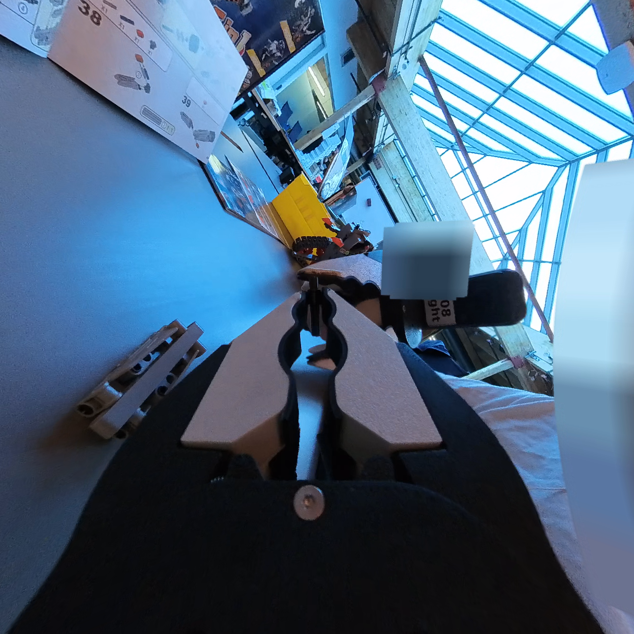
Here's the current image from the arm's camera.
Q1. Is it point column 603, row 97 or point column 29, row 545 that's closer to the camera?
A1. point column 29, row 545

Q2. What distance is point column 97, row 335 from the camera at?
A2. 12.6 cm

Q3. How far is point column 220, row 245 from where the picture was taken?
A3. 28.9 cm

